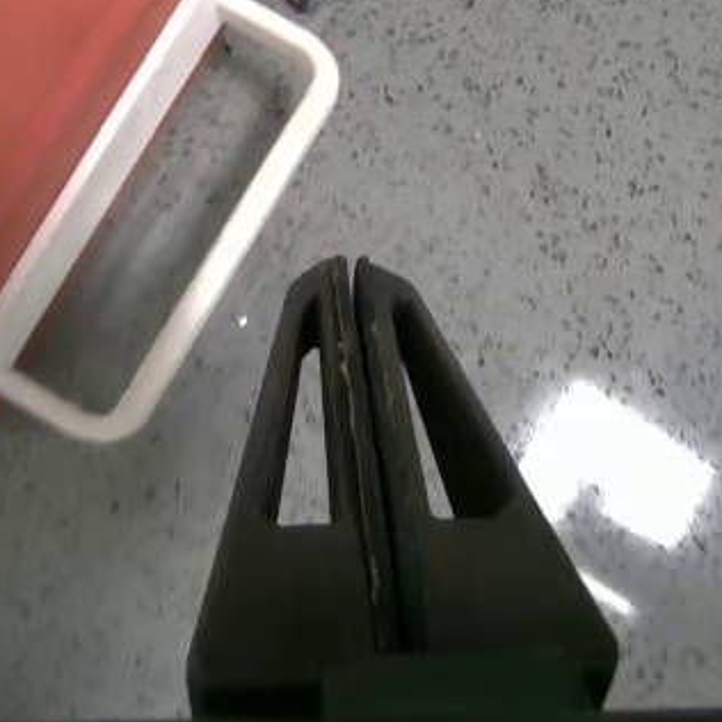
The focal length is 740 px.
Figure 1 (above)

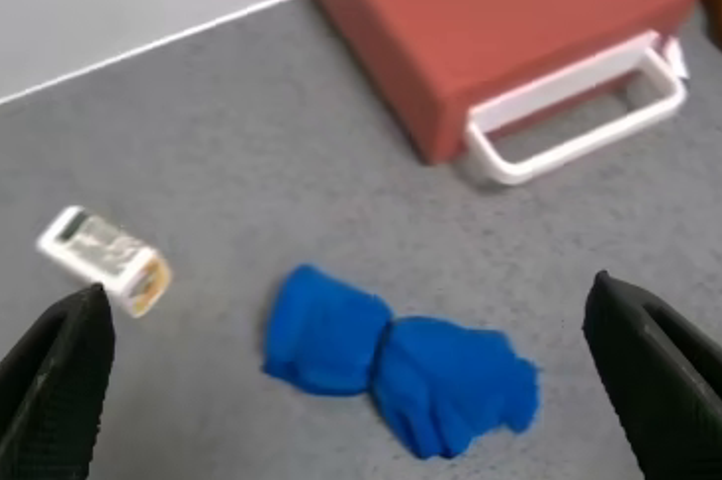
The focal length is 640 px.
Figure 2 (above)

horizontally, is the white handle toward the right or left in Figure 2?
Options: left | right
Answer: right
